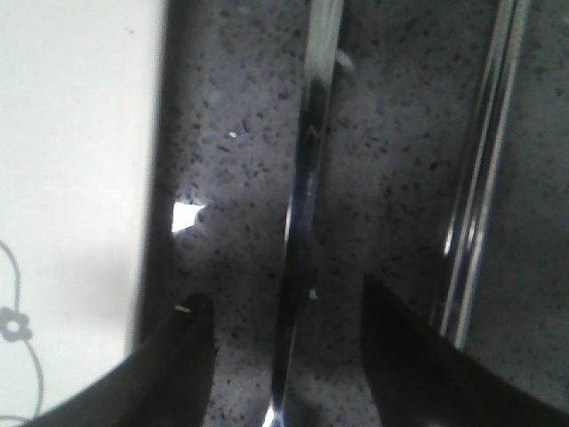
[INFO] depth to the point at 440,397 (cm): 7.0
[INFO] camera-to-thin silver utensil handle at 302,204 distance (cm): 12.9
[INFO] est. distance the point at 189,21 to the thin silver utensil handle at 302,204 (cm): 5.9
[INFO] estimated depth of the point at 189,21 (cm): 12.0
